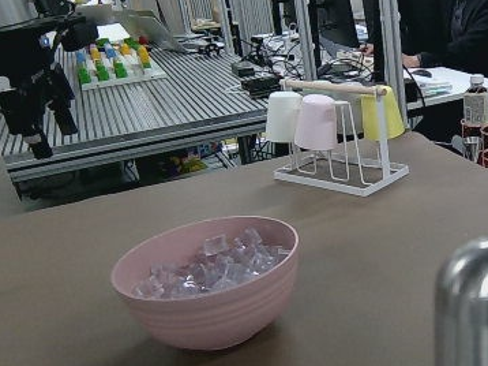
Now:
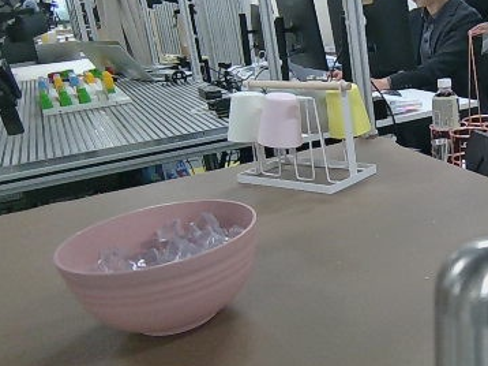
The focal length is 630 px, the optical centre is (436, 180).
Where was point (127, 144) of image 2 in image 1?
[164, 126]
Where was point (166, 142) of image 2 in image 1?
[202, 125]
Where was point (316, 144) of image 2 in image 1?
[350, 140]
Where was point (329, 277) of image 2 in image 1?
[365, 294]
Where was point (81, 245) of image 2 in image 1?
[134, 261]
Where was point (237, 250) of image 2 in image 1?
[282, 276]
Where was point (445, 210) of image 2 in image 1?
[476, 222]
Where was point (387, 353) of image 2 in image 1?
out of view
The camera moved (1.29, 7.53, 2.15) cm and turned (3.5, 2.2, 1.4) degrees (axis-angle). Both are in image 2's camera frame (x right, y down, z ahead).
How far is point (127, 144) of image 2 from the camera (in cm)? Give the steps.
In image 1: (164, 126)
Lens distortion: small
Without the rotation = (164, 126) rotated by (-3.5, -2.2, -1.4) degrees = (135, 171)
Shift in y = 171 - 144 = 27 px
Pixels from centre = 171 - 180 = -9 px
Depth = (focal length * move down - pixels from centre * move ahead) / shift = (630 * 7.53 - (-9) * 2.15) / 27 = (4743.9 - (-19.35)) / 27 = 4763.25 / 27 = 176.4 cm
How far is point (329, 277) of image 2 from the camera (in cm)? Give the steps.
In image 1: (365, 294)
Lens distortion: small
Without the rotation = (365, 294) rotated by (-3.5, -2.2, -1.4) degrees = (343, 337)
Shift in y = 337 - 277 = 60 px
Pixels from centre = 337 - 180 = 157 px
Depth = (focal length * move down - pixels from centre * move ahead) / shift = (630 * 7.53 - 157 * 2.15) / 60 = (4743.9 - 337.55) / 60 = 4406.35 / 60 = 73.4 cm
